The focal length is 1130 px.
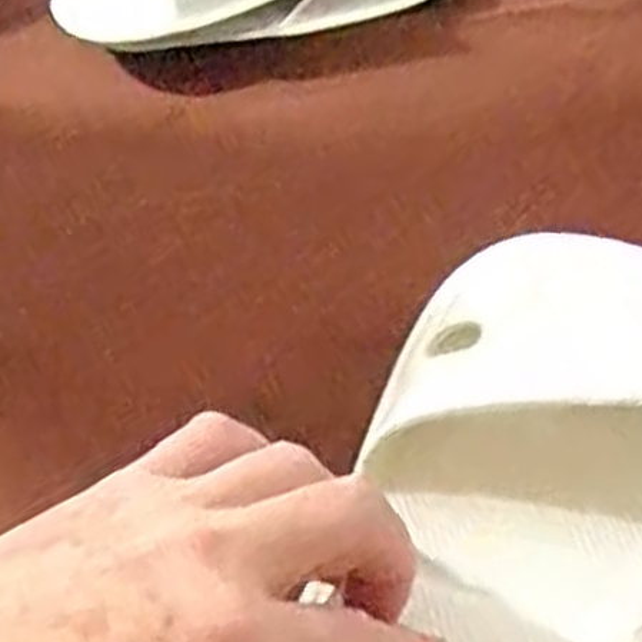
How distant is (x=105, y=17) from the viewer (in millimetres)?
573

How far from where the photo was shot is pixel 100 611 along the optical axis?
249 mm

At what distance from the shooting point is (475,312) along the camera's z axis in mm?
385

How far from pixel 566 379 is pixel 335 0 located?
1.203ft

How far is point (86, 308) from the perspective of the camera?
2.463 feet

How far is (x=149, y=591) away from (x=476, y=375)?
0.137 metres

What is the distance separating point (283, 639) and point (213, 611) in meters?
0.019

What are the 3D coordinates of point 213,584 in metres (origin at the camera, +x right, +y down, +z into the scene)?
(-0.024, 0.057, 0.252)

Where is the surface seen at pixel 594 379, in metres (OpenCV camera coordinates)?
(0.079, 0.017, 0.341)

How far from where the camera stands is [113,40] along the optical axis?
562mm

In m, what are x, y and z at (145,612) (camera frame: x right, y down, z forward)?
(-0.038, 0.063, 0.248)

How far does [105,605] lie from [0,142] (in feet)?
1.426

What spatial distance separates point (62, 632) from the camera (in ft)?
0.803

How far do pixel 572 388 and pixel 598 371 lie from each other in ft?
0.051

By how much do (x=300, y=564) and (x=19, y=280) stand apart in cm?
50.0

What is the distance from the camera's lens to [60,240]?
0.696 metres

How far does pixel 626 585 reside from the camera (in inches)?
13.02

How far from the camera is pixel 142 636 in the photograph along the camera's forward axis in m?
0.244
